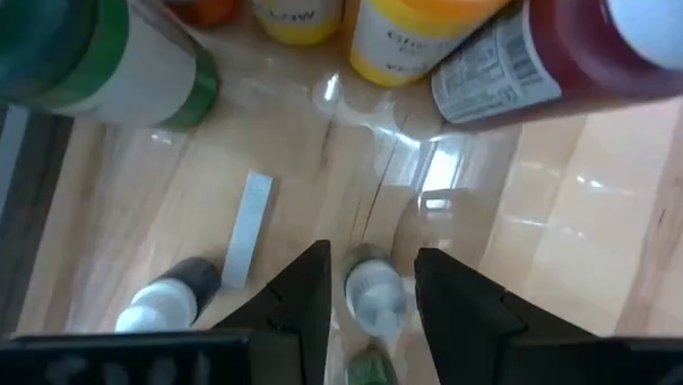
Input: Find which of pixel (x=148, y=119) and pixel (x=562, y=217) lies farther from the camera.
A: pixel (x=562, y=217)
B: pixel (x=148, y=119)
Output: A
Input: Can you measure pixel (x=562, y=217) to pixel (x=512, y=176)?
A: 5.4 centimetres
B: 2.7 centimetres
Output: B
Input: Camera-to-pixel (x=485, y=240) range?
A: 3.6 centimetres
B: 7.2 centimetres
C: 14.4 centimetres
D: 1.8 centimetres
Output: C
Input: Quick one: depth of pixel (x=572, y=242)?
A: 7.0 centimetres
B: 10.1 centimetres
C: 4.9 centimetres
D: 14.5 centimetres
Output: D
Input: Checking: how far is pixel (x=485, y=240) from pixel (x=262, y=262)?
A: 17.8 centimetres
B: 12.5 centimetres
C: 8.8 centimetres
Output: C
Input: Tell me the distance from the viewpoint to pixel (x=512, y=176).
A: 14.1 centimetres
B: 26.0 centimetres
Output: A
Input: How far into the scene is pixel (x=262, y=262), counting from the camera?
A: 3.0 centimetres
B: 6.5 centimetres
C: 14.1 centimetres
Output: C
